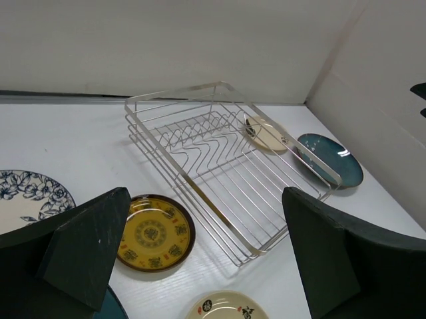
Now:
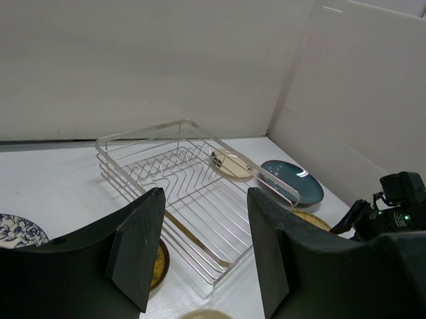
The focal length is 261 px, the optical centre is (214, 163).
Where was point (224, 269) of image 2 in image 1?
[251, 252]
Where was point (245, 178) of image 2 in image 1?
[279, 151]
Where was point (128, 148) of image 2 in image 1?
[158, 109]
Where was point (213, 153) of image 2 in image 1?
[248, 121]
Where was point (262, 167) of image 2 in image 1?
[299, 140]
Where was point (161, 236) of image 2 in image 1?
[187, 209]
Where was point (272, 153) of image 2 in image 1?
[310, 125]
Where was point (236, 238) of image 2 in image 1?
[266, 217]
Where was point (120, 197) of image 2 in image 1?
[148, 162]
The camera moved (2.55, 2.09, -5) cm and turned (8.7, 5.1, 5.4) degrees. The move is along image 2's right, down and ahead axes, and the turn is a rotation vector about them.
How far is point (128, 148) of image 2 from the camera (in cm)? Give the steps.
Match in image 1: (158, 109)
Lens distortion: small
With the camera's turn undone = (158, 109) rotated by (-8.7, -5.1, -5.4) degrees = (131, 155)
Shift in y = 155 - 148 = 7 px, too small to triangulate
Depth ~ 77.3 cm
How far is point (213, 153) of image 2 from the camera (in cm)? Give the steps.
Match in image 1: (248, 121)
Lens distortion: small
With the camera's turn undone = (248, 121) rotated by (-8.7, -5.1, -5.4) degrees = (222, 159)
Shift in x = 222 - 213 = 9 px, too small to triangulate
Depth ~ 86.5 cm
